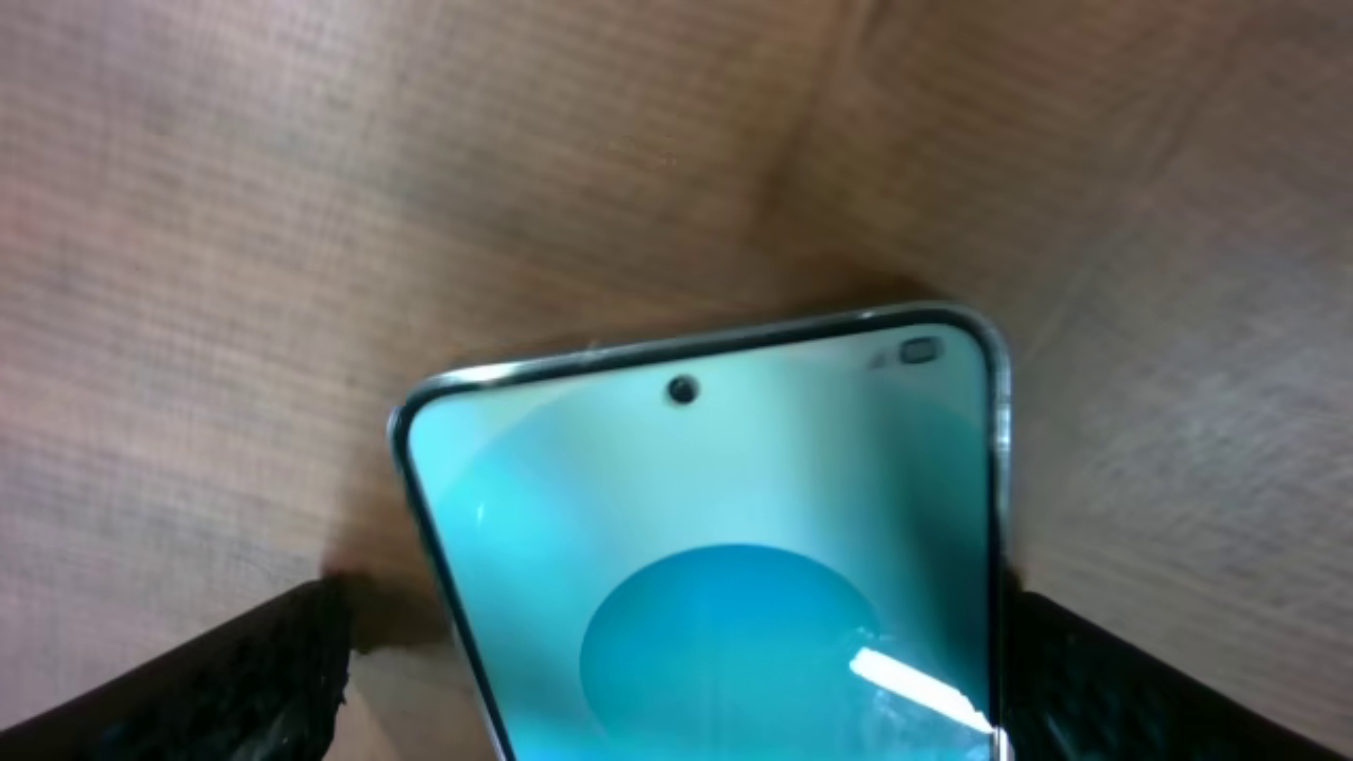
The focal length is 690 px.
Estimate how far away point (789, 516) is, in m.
0.09
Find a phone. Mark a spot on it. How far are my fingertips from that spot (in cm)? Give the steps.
Where the fingertips would meet: at (671, 625), depth ≈ 9.5 cm
Phone: at (707, 504), depth ≈ 8.6 cm
Forward = object depth − fingertip depth = 8.6 − 9.5 = -0.9 cm
Right of the fingertips ≈ 0.5 cm
Down from the fingertips ≈ -1.8 cm
Total distance = √(forward² + right² + down²) = √((-0.9)² + 0.5² + (-1.8)²) = 2.1 cm
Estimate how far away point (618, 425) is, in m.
0.08
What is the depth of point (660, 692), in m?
0.10
